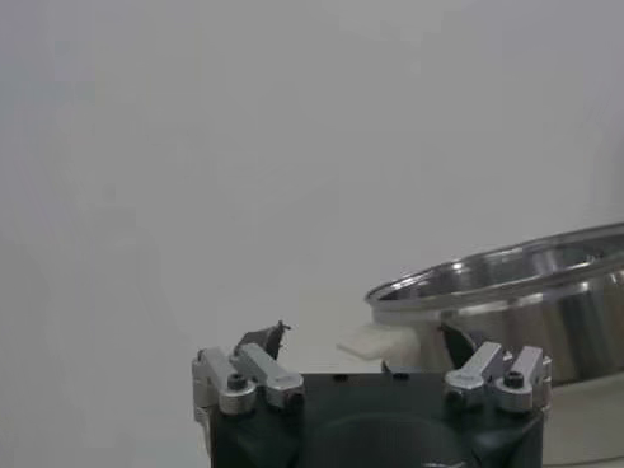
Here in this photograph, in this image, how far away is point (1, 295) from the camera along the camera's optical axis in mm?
623

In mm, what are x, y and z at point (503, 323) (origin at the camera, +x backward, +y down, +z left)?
(-277, 61, -132)

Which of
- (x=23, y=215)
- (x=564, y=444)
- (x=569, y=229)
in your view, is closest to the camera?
(x=564, y=444)

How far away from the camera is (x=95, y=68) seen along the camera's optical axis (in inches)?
25.28

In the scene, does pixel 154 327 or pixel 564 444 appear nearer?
pixel 564 444

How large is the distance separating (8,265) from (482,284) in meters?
0.658

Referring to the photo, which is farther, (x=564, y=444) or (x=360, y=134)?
(x=360, y=134)

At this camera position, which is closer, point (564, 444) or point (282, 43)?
point (564, 444)

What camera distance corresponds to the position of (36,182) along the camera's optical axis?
630 millimetres

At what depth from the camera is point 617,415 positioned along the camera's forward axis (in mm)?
259

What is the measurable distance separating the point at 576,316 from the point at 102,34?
0.711 metres

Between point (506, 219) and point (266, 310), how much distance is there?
464 mm

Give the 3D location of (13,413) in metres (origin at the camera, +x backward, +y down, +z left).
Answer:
(-0.623, 0.257, 0.426)

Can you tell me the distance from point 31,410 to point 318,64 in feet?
2.241

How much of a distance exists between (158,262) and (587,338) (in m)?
0.573

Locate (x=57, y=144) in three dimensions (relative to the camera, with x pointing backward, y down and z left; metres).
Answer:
(-0.634, -0.131, 0.370)

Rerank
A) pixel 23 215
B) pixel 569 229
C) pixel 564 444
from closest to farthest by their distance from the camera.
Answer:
1. pixel 564 444
2. pixel 23 215
3. pixel 569 229

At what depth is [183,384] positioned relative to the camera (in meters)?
0.658

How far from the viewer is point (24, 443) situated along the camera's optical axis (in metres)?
0.626

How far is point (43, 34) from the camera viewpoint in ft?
2.073

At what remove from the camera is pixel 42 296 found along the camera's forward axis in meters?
0.631

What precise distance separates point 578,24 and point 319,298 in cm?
75.6

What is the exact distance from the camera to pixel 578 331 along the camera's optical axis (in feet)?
0.860
